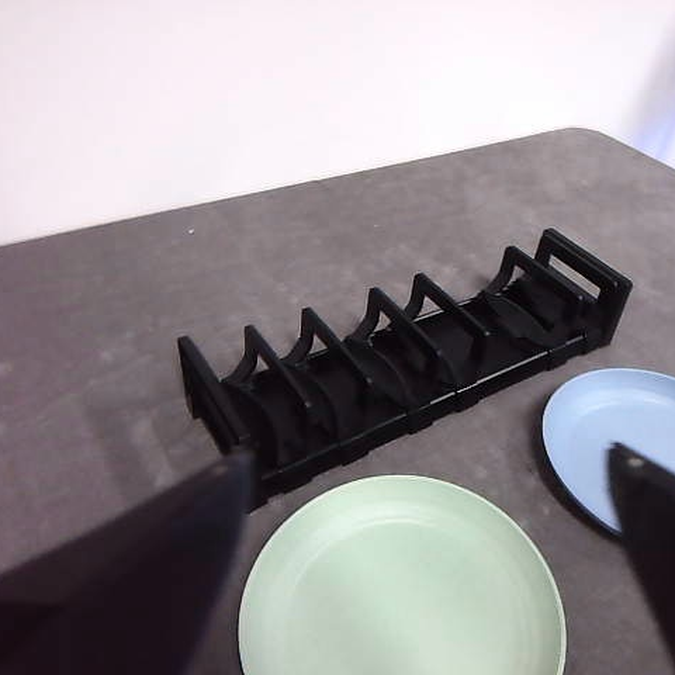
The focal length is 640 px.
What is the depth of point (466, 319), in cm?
54.5
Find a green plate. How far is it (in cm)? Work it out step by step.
Position in the image: (401, 575)
Endpoints: (251, 575), (550, 575)
Size in the image = 550 - 251 = 299 px
Actual size ≈ 19.3 cm
Depth = focal length · actual size / size in the image = 640 · 19.3 / 299 = 41.3 cm
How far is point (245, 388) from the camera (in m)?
0.51
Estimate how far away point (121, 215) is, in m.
0.72
